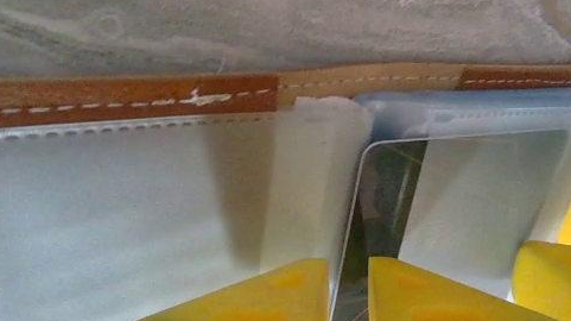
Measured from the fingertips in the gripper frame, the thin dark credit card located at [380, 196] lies 6 mm to the right, 17 mm up and 6 mm forward.
